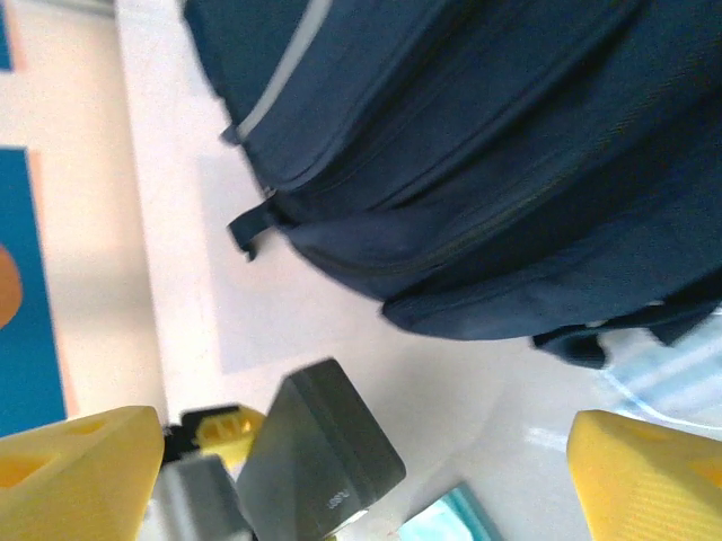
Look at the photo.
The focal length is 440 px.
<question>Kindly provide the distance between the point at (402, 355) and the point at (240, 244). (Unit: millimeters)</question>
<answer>Approximately 183 millimeters.</answer>
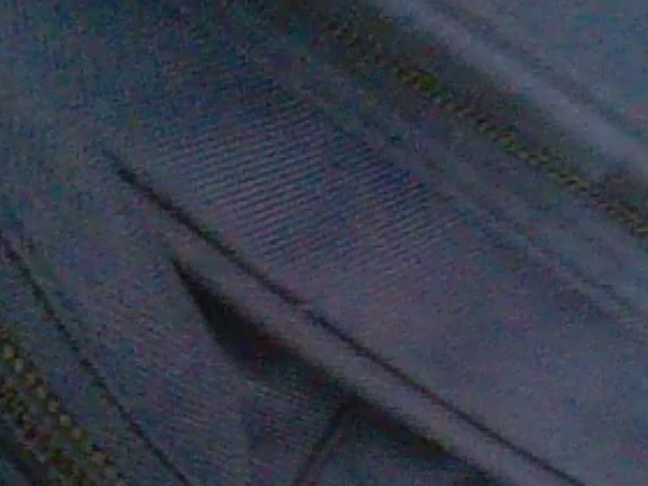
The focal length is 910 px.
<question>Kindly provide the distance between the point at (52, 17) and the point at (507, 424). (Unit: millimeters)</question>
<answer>Approximately 72 millimeters.</answer>
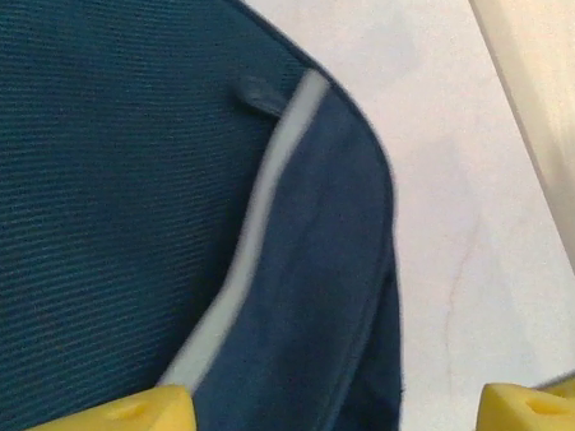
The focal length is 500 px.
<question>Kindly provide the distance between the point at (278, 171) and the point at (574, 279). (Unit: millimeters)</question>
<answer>Approximately 539 millimeters.</answer>
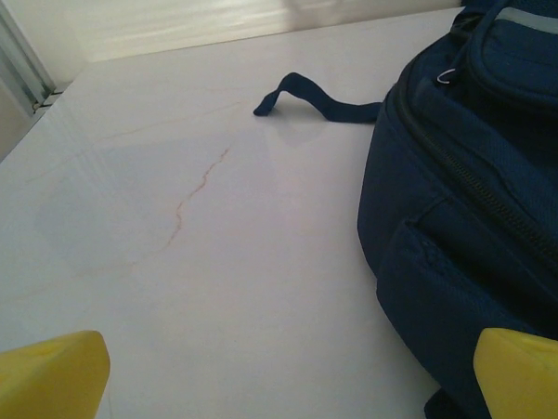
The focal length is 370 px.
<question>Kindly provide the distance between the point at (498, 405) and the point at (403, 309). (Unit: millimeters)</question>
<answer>Approximately 52 millimeters.</answer>
